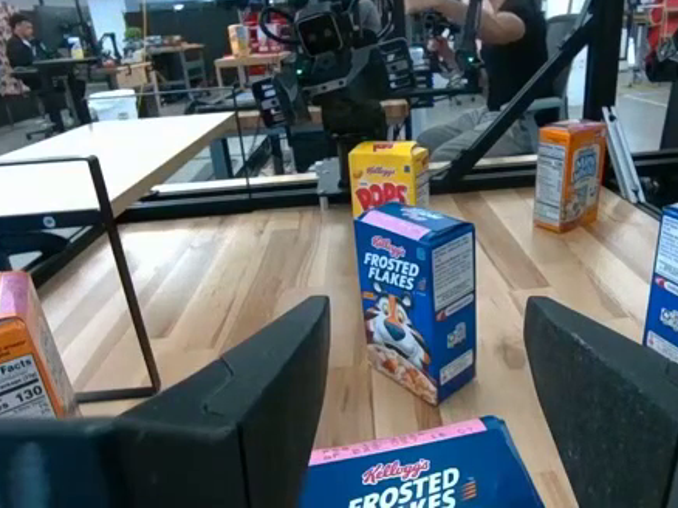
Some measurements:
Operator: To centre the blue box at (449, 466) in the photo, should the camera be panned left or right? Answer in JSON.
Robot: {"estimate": "right"}
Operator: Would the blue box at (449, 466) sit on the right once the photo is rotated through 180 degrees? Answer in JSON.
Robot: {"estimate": "no"}
